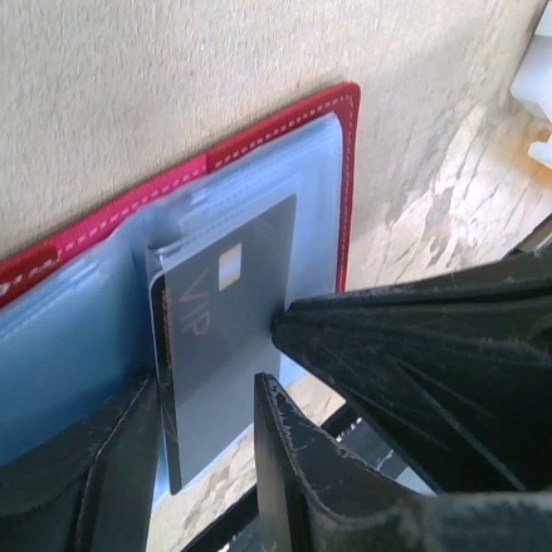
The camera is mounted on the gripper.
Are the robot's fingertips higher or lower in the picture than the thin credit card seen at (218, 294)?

lower

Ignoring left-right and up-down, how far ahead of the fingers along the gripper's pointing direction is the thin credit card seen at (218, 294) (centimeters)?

1.4

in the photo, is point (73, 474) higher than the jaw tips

no

